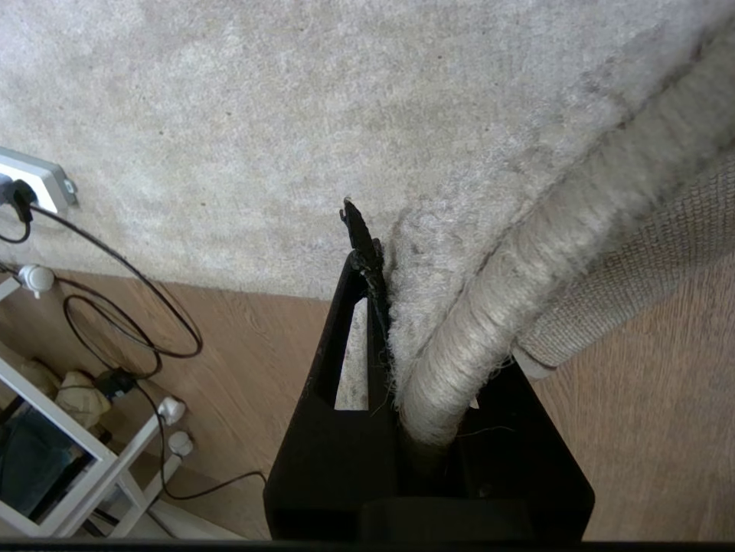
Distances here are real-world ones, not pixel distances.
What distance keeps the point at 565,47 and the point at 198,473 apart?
1277 millimetres

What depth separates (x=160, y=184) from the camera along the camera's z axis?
556mm

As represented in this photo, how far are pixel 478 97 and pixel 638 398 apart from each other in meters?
0.322

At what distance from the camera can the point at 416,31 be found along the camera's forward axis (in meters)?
0.333

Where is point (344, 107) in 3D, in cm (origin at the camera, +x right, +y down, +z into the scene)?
(-1.8, -13.1, 39.2)

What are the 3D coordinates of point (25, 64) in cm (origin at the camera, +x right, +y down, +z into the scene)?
(-36.3, -22.5, 52.3)

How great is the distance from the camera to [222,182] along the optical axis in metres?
0.510

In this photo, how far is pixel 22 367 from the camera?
1253 mm

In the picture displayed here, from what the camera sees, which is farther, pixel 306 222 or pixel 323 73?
pixel 306 222

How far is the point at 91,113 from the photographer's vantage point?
529 mm

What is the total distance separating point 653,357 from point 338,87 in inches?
13.70

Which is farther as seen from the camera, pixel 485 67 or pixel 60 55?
pixel 60 55

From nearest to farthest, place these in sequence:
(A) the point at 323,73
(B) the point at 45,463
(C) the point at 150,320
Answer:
1. (A) the point at 323,73
2. (C) the point at 150,320
3. (B) the point at 45,463

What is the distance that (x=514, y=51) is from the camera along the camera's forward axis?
1.035 feet

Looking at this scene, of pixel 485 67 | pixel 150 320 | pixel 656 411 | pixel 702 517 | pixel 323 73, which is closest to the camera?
pixel 485 67

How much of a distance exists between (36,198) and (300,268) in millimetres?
379

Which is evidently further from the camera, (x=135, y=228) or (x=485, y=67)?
(x=135, y=228)

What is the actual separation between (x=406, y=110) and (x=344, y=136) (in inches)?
2.44

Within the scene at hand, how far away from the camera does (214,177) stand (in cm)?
50.9

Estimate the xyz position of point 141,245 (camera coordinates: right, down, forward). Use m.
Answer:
(-0.302, -0.040, 0.660)

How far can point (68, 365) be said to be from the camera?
1154mm

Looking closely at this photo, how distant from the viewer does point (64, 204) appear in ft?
2.128

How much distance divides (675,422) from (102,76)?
2.114ft
